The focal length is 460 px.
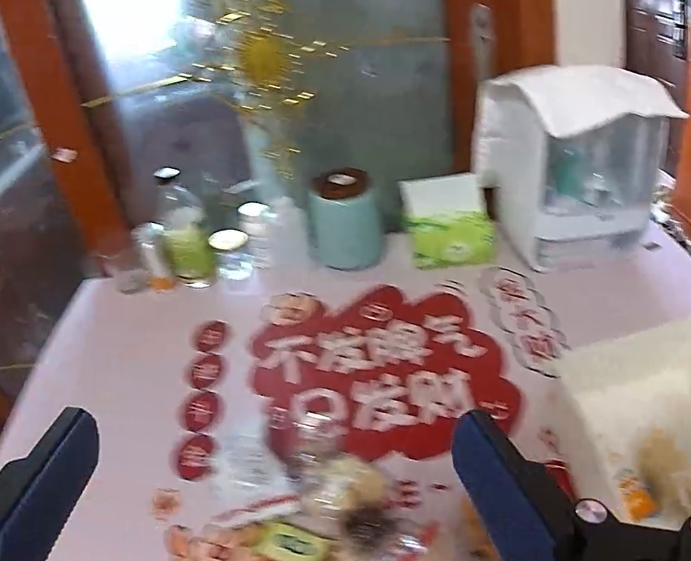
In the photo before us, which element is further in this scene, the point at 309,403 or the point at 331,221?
the point at 331,221

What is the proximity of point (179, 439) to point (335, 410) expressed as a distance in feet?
0.612

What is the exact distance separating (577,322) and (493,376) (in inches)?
6.54

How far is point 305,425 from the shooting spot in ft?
1.629

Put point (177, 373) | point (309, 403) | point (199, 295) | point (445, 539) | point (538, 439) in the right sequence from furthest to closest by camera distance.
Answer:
point (199, 295)
point (177, 373)
point (309, 403)
point (538, 439)
point (445, 539)

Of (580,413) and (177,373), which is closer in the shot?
(580,413)

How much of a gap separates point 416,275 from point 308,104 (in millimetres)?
313

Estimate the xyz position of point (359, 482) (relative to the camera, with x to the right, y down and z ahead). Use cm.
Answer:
(1.8, 18.6, 39.5)

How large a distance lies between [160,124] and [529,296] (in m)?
0.622

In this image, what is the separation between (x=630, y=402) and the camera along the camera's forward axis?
18.05 inches

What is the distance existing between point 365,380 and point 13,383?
3.438 feet

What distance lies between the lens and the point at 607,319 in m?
0.576

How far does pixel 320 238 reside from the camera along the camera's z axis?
0.700 meters

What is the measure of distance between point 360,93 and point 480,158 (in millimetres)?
213

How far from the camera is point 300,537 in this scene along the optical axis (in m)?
0.373

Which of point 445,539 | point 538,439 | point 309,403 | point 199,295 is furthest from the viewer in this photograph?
point 199,295

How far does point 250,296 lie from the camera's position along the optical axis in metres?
0.692

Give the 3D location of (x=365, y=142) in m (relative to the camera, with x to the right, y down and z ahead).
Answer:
(0.037, -0.226, 0.728)

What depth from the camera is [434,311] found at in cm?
62.7

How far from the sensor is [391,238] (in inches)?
30.70

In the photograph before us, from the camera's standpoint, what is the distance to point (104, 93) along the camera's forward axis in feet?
1.992

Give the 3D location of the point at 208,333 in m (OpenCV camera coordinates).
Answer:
(-0.195, 0.077, 0.630)

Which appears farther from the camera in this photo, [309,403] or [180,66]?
[180,66]
